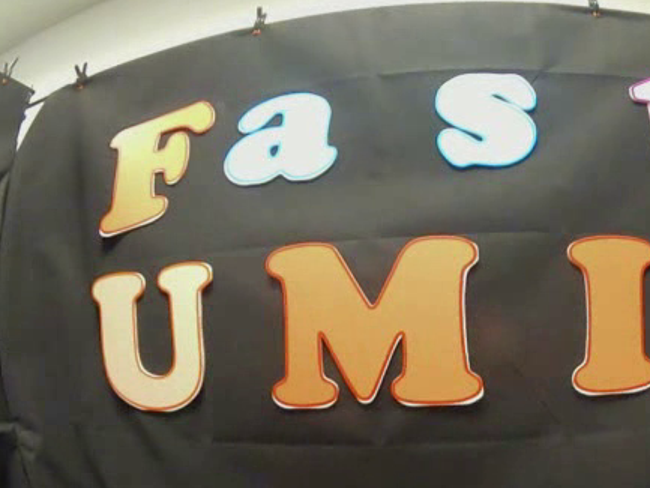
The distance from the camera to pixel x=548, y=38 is 0.95 meters.
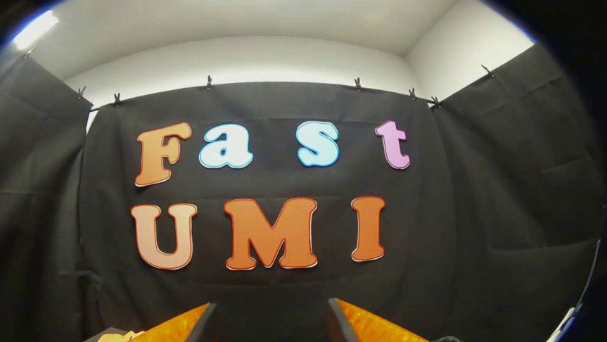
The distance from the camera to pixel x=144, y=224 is 0.83 meters.
